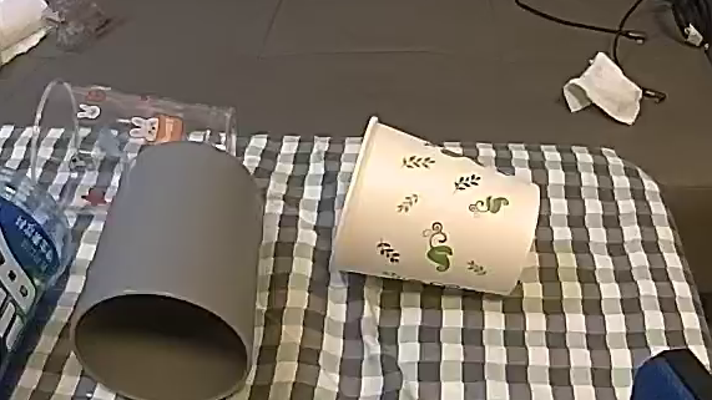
Someone behind the camera has a finger on the grey cup at column 173, row 274. Should I tell them to slide it left or right to reach the paper cup at column 435, row 212? Answer: Right
If you removed whichever of the paper cup at column 435, row 212 or the grey cup at column 173, row 274 is further left in the image, which would remain? Answer: The paper cup
